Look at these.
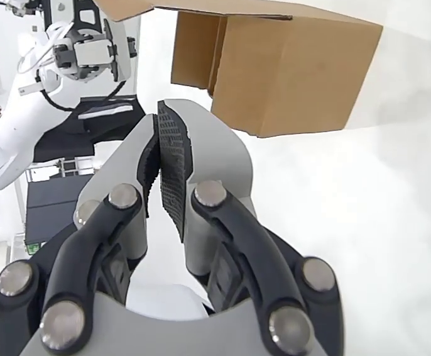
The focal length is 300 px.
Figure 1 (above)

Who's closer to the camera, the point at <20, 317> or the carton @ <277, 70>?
point at <20, 317>
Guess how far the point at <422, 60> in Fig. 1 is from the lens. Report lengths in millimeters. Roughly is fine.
181
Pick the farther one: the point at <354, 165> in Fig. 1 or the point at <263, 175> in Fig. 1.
point at <263, 175> in Fig. 1
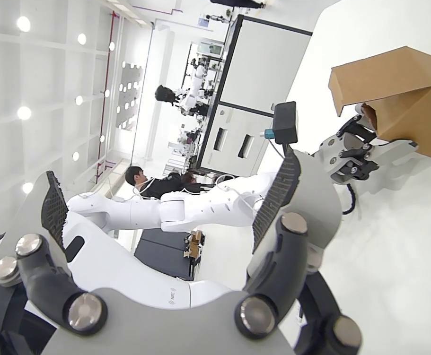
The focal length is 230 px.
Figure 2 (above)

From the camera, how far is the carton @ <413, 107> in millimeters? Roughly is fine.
256
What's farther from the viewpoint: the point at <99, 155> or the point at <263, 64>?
point at <99, 155>
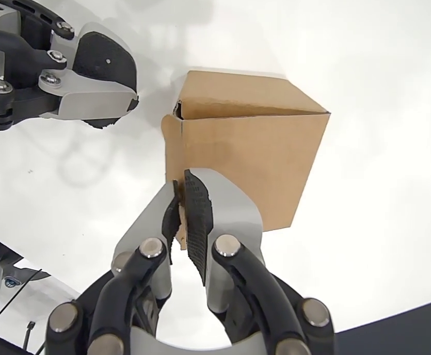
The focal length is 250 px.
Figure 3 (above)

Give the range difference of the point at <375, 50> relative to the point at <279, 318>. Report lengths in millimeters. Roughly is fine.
130
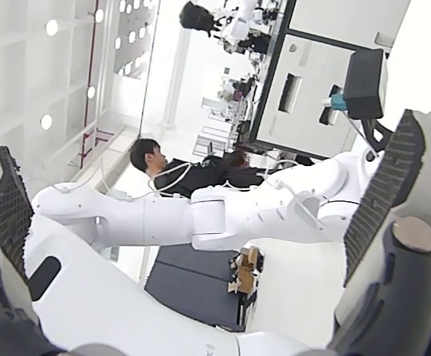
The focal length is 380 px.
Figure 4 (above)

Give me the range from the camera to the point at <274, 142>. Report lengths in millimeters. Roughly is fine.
1308
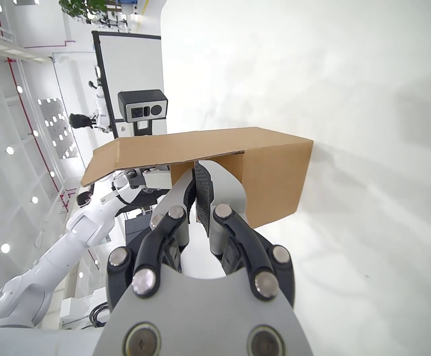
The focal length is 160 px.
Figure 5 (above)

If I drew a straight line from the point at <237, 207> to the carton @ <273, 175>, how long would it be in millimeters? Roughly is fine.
54
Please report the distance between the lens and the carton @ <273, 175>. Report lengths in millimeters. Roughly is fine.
126
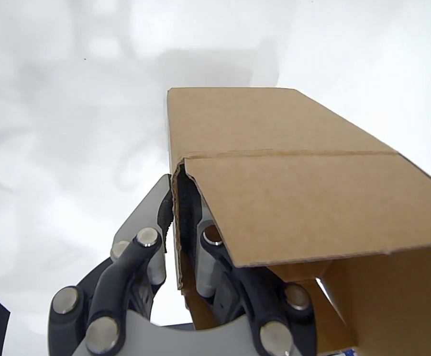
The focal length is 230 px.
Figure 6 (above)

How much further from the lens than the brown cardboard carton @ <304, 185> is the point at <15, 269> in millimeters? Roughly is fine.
160
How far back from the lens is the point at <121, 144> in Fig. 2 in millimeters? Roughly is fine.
6405
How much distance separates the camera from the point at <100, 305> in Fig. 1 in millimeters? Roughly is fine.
68
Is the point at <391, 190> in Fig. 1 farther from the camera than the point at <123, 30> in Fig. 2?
no
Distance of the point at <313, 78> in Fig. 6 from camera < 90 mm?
no
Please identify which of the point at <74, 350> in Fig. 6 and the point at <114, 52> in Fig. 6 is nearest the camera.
point at <74, 350> in Fig. 6
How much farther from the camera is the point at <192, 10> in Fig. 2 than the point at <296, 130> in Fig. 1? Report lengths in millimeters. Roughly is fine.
5315
